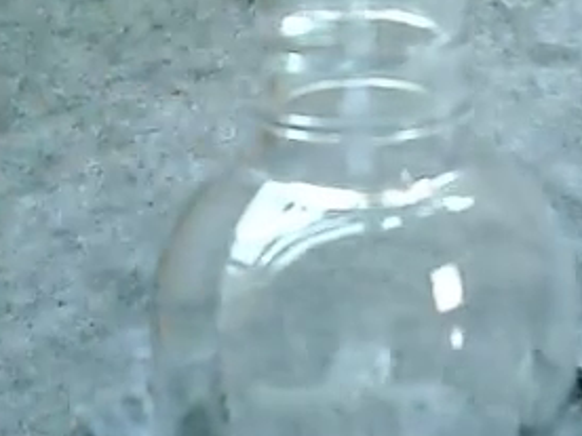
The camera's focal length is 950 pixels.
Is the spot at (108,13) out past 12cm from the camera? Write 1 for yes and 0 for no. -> 1
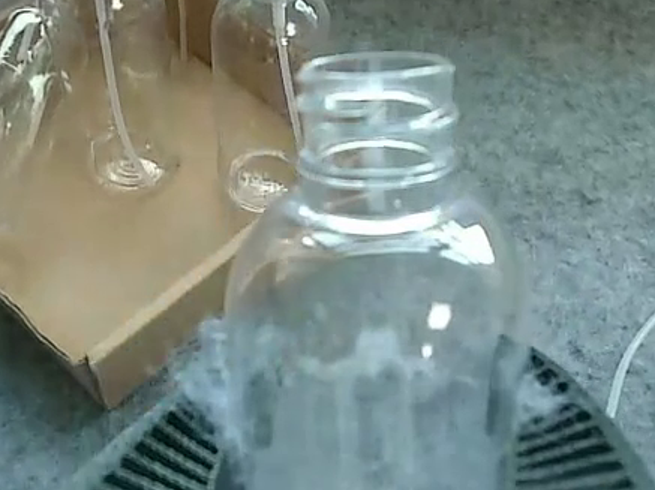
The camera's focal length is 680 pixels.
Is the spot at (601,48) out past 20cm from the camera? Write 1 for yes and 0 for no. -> 1
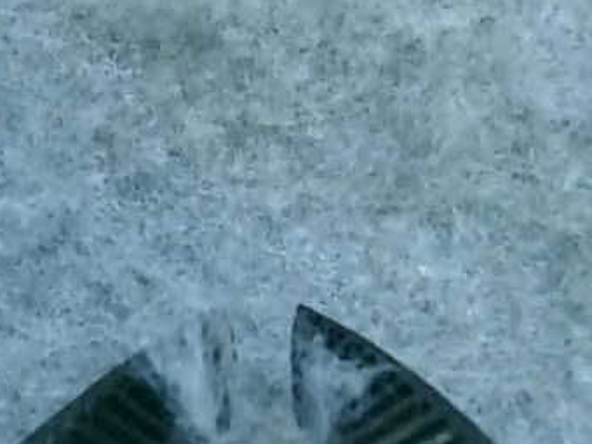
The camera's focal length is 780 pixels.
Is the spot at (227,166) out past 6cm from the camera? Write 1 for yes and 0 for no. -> 1
